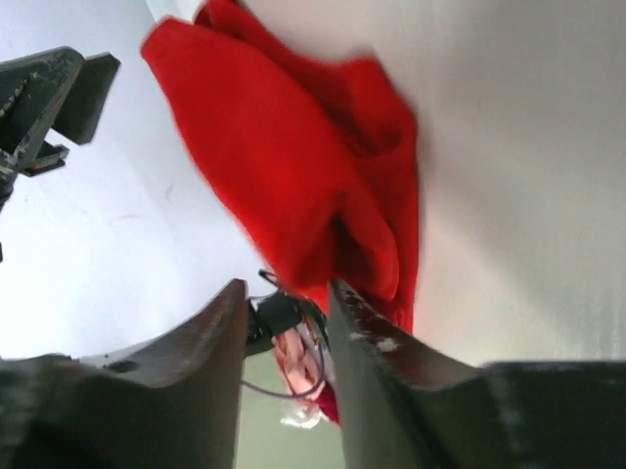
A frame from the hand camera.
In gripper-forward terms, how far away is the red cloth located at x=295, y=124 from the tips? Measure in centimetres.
6
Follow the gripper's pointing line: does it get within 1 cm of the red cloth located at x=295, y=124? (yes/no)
no
